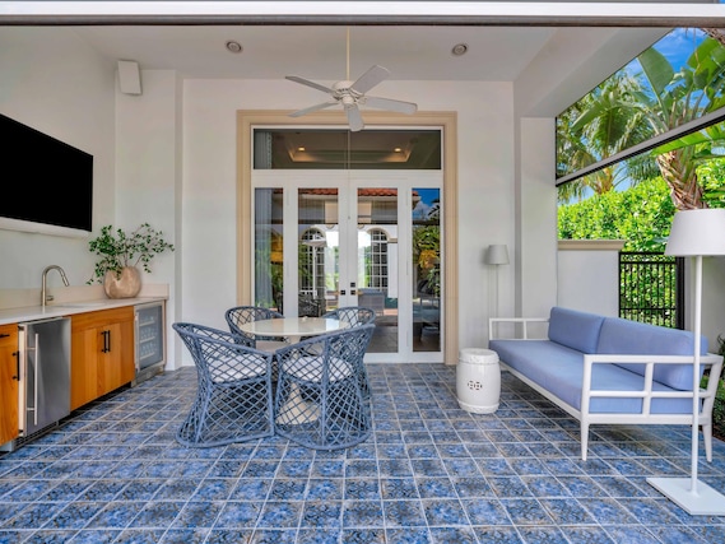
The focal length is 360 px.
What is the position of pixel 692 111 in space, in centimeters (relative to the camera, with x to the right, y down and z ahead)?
(247, -120, 277)

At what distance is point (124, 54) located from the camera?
13.6 feet

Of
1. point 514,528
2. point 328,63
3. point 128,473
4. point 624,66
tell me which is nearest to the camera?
point 514,528

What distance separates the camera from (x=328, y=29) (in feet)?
12.0

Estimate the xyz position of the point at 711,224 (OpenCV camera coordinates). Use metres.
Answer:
(1.82, -0.25, 1.93)

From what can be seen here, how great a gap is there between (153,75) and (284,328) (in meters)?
3.71

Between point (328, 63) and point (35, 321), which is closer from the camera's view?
point (35, 321)

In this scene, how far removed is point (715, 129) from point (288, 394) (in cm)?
463

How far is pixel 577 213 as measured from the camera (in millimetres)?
9562

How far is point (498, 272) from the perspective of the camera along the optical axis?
15.8 ft

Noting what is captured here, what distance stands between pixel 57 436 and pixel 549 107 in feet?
18.6

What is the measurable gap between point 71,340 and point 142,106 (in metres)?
3.03

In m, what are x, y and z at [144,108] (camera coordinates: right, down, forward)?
(-2.68, -2.00, 4.43)

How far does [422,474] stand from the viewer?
7.26 ft

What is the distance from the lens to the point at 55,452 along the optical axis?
8.05 feet

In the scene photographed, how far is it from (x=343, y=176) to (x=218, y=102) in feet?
6.10

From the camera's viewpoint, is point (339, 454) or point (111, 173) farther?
point (111, 173)

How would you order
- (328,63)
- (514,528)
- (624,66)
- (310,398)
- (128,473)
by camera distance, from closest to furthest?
(514,528) < (128,473) < (310,398) < (624,66) < (328,63)

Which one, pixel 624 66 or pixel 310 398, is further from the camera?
pixel 624 66

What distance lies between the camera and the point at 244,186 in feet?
15.3

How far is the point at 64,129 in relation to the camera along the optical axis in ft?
11.9

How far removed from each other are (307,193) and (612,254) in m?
4.13

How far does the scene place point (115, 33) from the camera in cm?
376
